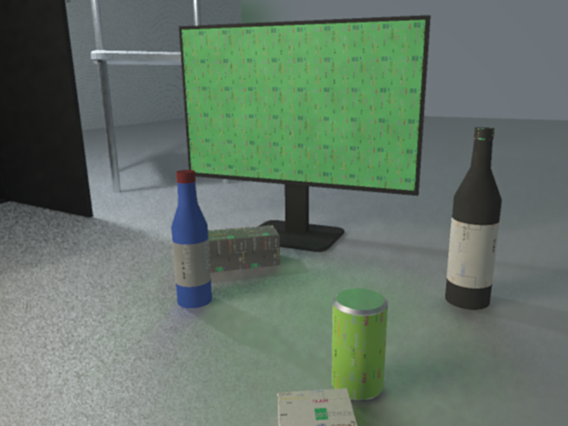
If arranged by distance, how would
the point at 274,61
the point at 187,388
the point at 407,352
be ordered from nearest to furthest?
the point at 187,388, the point at 407,352, the point at 274,61

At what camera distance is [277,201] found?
1504 mm

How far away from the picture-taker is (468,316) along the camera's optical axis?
2.492ft

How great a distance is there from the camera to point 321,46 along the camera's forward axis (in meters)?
1.014

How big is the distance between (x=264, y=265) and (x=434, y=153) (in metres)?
1.709

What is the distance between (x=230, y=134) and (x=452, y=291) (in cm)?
64.7

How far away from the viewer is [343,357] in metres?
0.556

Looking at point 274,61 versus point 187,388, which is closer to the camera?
point 187,388

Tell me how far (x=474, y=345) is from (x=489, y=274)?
0.146 metres

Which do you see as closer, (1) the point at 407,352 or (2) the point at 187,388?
(2) the point at 187,388

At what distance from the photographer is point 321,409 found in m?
0.514

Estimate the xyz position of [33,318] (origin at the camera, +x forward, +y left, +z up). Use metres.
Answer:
(0.792, 0.408, -0.172)

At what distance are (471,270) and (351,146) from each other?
405mm

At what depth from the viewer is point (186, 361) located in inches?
25.97

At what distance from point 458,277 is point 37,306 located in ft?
2.365

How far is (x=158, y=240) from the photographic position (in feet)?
3.796

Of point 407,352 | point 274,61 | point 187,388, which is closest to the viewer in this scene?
point 187,388

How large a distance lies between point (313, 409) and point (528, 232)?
897mm

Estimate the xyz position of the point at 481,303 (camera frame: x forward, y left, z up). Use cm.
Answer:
(77.9, -33.5, -15.3)

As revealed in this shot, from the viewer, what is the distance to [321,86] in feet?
3.402

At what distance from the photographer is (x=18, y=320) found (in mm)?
785

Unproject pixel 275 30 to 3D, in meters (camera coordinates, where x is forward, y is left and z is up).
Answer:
(1.048, 0.018, 0.405)
